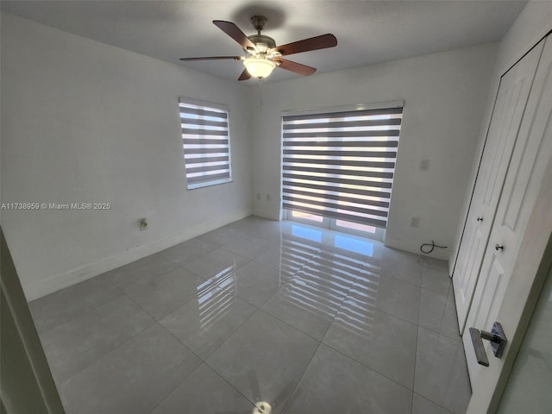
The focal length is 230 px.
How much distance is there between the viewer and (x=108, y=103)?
2293 millimetres

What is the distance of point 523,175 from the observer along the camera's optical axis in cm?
117

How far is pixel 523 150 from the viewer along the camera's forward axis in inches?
48.0

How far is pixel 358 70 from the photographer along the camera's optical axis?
2.85 metres

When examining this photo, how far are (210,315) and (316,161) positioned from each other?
257 centimetres

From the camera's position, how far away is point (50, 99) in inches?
76.9

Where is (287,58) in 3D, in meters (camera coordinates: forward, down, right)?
(2.53, -1.67, 0.13)

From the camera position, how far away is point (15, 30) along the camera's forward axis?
1.72 metres

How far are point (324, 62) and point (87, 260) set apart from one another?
3.44m

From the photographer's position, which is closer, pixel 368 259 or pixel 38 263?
pixel 38 263

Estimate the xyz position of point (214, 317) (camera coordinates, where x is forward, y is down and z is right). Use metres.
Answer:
(1.89, 0.93, -0.52)

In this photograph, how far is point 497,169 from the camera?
1591 millimetres

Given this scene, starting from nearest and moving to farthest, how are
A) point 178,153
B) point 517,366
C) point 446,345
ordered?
1. point 517,366
2. point 446,345
3. point 178,153

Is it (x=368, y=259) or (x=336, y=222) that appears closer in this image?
(x=368, y=259)

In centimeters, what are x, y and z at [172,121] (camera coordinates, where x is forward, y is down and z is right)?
(284, -108, -131)

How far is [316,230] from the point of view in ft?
12.2

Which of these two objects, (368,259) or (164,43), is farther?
(368,259)

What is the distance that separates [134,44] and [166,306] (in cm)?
253

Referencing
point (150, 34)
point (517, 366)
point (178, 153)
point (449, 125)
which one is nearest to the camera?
point (517, 366)

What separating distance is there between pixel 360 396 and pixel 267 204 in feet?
10.5

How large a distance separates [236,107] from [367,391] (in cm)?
375

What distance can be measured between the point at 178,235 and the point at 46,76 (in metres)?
2.06

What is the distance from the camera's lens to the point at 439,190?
2664mm
